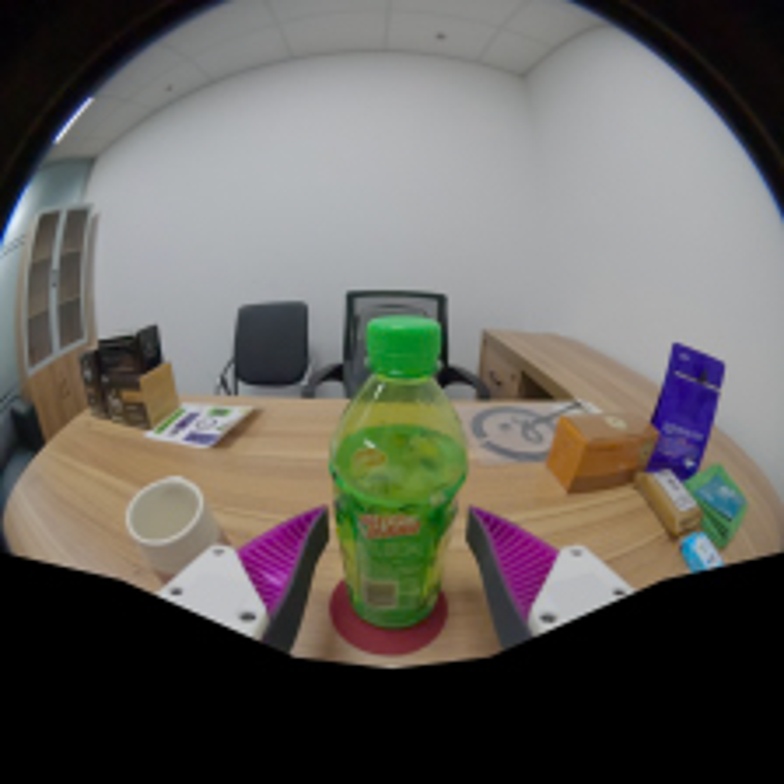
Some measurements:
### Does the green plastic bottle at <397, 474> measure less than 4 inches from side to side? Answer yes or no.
Yes.

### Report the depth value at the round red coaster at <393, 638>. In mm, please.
Roughly 161 millimetres.

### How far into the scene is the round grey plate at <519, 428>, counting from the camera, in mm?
Roughly 461 millimetres.

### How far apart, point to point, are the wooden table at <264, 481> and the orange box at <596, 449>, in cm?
Roughly 38.2 centimetres.

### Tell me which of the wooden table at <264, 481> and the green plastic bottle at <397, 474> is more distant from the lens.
The wooden table.

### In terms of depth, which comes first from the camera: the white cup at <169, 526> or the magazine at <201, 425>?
The white cup.

